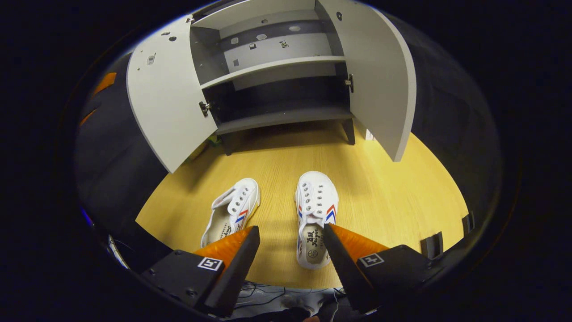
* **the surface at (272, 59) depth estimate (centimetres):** 48
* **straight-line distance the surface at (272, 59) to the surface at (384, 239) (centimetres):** 81
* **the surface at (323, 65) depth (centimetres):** 48
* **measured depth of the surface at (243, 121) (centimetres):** 48
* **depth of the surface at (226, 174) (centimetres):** 46
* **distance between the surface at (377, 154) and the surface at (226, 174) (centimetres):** 51
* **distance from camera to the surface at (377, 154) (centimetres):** 41
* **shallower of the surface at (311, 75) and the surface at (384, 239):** surface at (384, 239)
